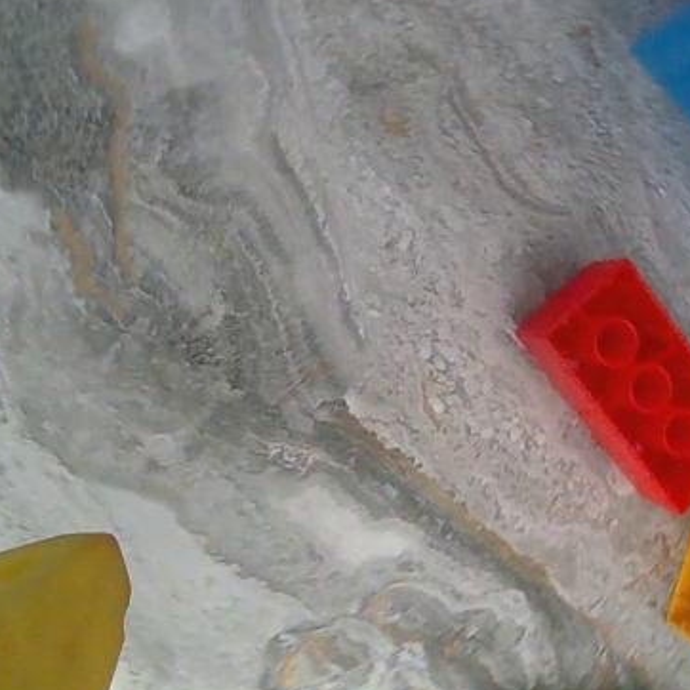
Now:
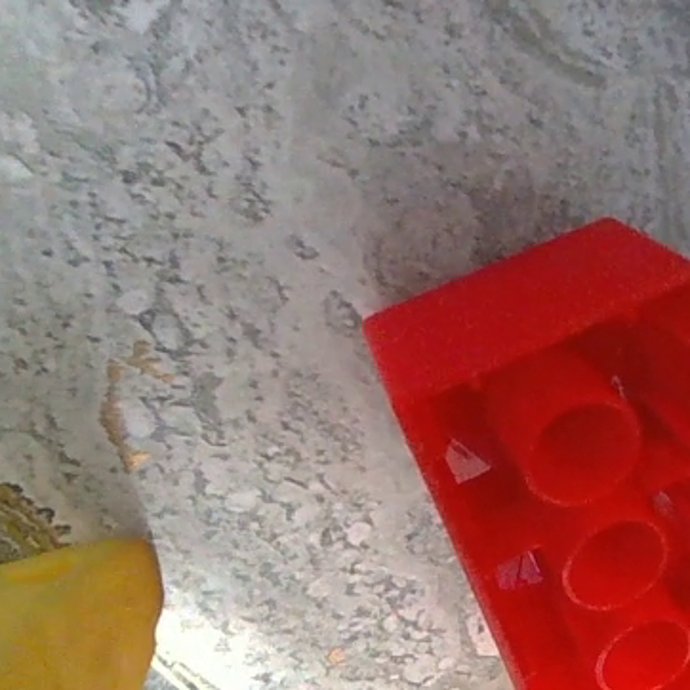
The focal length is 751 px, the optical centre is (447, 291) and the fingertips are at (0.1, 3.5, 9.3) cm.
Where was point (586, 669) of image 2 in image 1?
[660, 446]
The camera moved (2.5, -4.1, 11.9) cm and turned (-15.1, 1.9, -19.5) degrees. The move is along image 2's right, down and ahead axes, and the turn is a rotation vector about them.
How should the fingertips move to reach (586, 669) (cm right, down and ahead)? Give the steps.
Match in image 1: (660, 446)
Lens distortion: small
With the camera's turn undone = (660, 446) rotated by (15.1, -1.9, 19.5) degrees = (599, 305)
Shift in y = 305 - 669 = -364 px
Pixels from centre = 305 - 291 = 14 px
Depth = (focal length * move down - pixels from centre * move ahead) / shift = (751 * (-4.1) - 14 * 11.9) / (-364) = (-3079.1 - 166.6) / (-364) = -3245.7 / (-364) = 8.9 cm
Right of the camera = (x - centre x) * depth / focal length = (586 - 447) * 8.9 / 751 = 1.6 cm
Down from the camera = (y - centre y) * depth / focal length = (669 - 291) * 8.9 / 751 = 4.5 cm
From the fingertips = (right, down, depth) - fingertips = (1.6, 4.5, 8.9) - (0.1, 3.5, 9.3) = (1.5, 1.0, -0.4) cm
Between the fingers? yes
